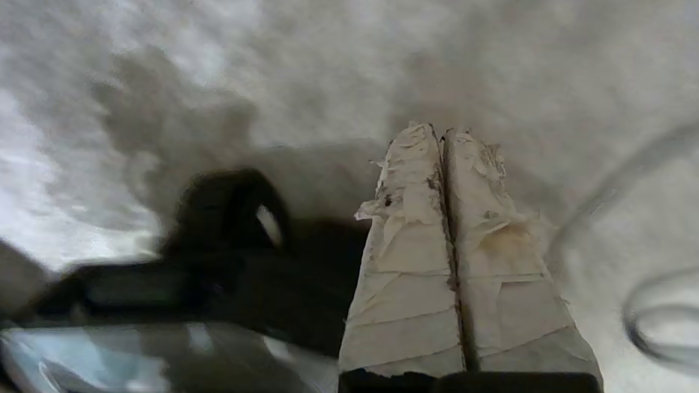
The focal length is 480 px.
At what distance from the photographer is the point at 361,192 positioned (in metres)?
0.578

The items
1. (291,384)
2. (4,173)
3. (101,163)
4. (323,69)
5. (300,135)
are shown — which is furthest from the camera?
(4,173)

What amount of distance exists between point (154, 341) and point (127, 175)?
1.066ft

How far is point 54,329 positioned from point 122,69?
0.282m

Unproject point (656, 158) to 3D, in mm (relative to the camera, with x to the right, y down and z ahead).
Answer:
(313, -38, 459)

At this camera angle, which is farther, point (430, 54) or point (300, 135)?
point (300, 135)

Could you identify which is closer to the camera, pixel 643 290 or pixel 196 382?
pixel 196 382

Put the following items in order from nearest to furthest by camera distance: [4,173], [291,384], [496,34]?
[291,384] < [496,34] < [4,173]

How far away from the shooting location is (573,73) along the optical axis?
429mm

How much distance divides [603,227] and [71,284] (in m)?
0.546

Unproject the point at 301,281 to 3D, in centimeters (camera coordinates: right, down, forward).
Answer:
(-4.0, 7.2, 41.8)

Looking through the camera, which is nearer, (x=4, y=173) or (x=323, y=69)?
(x=323, y=69)

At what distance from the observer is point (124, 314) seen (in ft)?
1.358

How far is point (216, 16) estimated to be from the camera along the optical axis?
0.486m

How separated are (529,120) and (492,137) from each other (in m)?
0.042

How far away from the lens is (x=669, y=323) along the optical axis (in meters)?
0.595

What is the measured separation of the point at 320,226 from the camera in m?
0.630

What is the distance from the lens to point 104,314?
422 mm

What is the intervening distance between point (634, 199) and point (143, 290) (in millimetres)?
490

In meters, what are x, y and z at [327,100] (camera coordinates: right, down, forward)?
(-0.023, -0.102, 0.515)

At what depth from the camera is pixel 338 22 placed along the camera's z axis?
1.502ft

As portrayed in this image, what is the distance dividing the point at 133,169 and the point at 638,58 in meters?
0.599

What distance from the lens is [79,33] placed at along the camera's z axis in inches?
21.17
